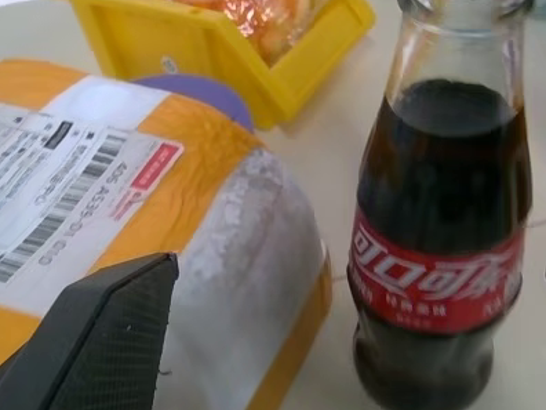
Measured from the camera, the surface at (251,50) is 31.5 cm away.
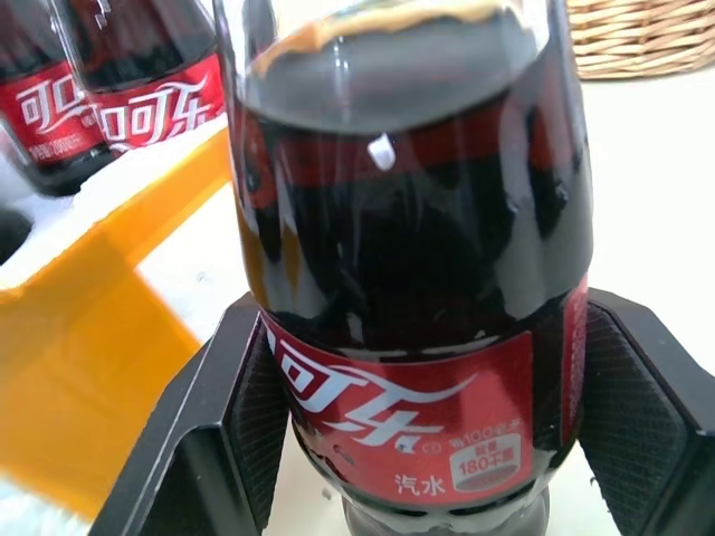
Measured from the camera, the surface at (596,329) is 7.2 cm away.
